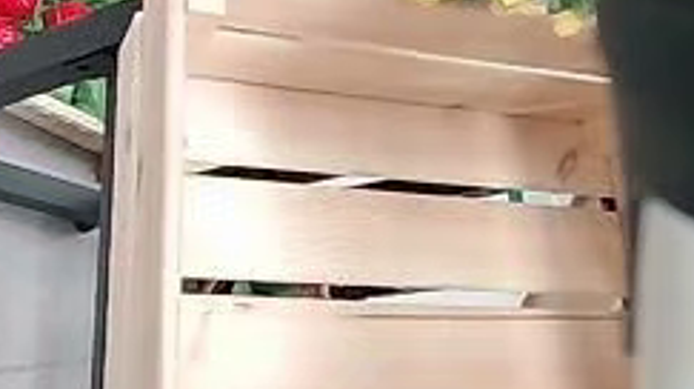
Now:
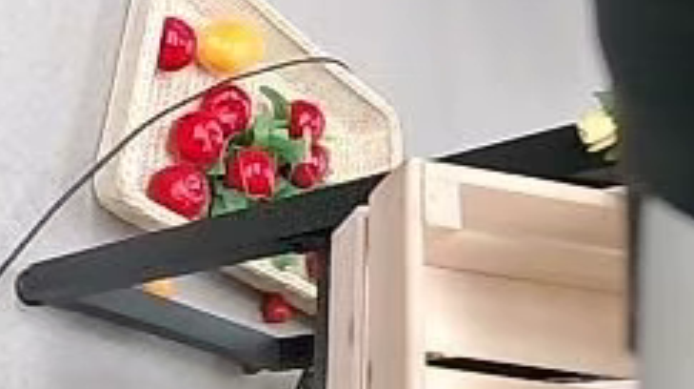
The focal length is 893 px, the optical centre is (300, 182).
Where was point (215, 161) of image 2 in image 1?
[31, 16]
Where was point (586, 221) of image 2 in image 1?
[356, 10]
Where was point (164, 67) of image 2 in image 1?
out of view
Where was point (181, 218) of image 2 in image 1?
out of view
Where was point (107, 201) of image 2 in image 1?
out of view
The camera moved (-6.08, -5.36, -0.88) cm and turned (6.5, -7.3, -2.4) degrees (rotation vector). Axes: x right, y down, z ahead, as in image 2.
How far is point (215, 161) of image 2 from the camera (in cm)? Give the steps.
In image 1: (31, 16)
Lens distortion: small
Corrected for the turn = (31, 16) rotated by (-6.5, 7.3, 2.4) degrees = (159, 114)
Shift in x = 159 - 215 = -56 px
Pixels from centre = 159 - 300 = -141 px
Depth = (focal length * move right - pixels from centre * move ahead) / shift = (893 * (-6.08) - (-141) * (-0.88)) / (-56) = (-5429.44 - 124.08) / (-56) = -5553.52 / (-56) = 99.2 cm
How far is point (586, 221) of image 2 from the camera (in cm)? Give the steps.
In image 1: (356, 10)
Lens distortion: small
Corrected for the turn = (356, 10) rotated by (-6.5, 7.3, 2.4) degrees = (475, 116)
Shift in x = 475 - 586 = -111 px
Pixels from centre = 475 - 300 = 175 px
Depth = (focal length * move right - pixels from centre * move ahead) / shift = (893 * (-6.08) - 175 * (-0.88)) / (-111) = (-5429.44 - (-154)) / (-111) = -5275.44 / (-111) = 47.5 cm
